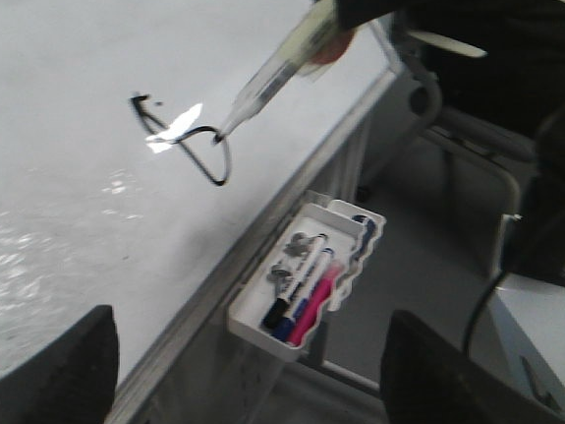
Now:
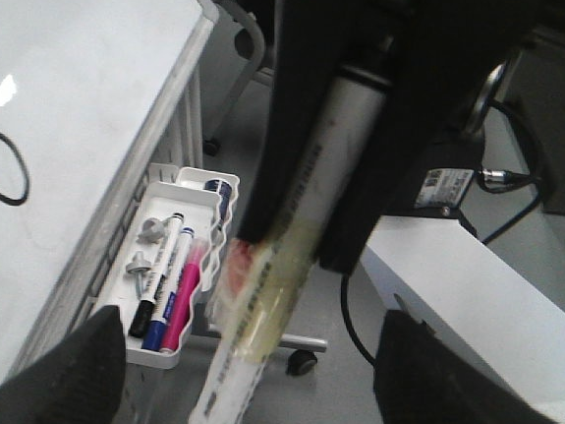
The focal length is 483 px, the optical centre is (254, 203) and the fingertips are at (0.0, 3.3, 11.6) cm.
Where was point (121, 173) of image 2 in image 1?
[291, 182]
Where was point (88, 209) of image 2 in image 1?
[262, 203]
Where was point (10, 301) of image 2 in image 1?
[199, 252]
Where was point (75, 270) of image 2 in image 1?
[244, 244]
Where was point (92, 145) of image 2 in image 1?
[276, 155]
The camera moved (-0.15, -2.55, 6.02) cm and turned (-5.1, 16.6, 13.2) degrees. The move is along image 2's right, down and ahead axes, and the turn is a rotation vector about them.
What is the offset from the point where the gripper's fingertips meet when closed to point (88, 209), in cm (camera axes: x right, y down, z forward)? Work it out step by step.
Same point in image 1: (262, 203)
Lens distortion: small
With the camera's turn undone = (262, 203) rotated by (5.1, -16.6, -13.2) degrees = (114, 174)
Disparity in y = 174 - 209 = -35 px
Pixels from centre = 174 - 203 = -29 px
Depth = (focal length · move down - pixels from centre · move ahead) / disparity = (483 · (-2.55) - (-29) · 6.02) / (-35) = (-1231.65 - (-174.58)) / (-35) = -1057.07 / (-35) = 30.2 cm
Right of the camera = (x - centre x) · depth / focal length = (88 - 254) · 30.2 / 483 = -10.4 cm
Down from the camera = (y - centre y) · depth / focal length = (209 - 203) · 30.2 / 483 = 0.4 cm
From the fingertips = (right, down, depth) - fingertips = (-10.4, 0.4, 30.2) - (0.0, 3.3, 11.6) = (-10.4, -2.9, 18.6) cm
Between the fingers? no
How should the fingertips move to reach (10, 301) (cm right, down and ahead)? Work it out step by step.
Same point in image 1: (199, 252)
Lens distortion: small
With the camera's turn undone = (199, 252) rotated by (5.1, -16.6, -13.2) degrees = (59, 240)
Disparity in y = 240 - 301 = -61 px
Pixels from centre = 240 - 203 = 37 px
Depth = (focal length · move down - pixels from centre · move ahead) / disparity = (483 · (-2.55) - 37 · 6.02) / (-61) = (-1231.65 - 222.74) / (-61) = -1454.39 / (-61) = 23.8 cm
Right of the camera = (x - centre x) · depth / focal length = (10 - 254) · 23.8 / 483 = -12.0 cm
Down from the camera = (y - centre y) · depth / focal length = (301 - 203) · 23.8 / 483 = 4.8 cm
From the fingertips = (right, down, depth) - fingertips = (-12.0, 4.8, 23.8) - (0.0, 3.3, 11.6) = (-12.0, 1.5, 12.2) cm
Between the fingers? no
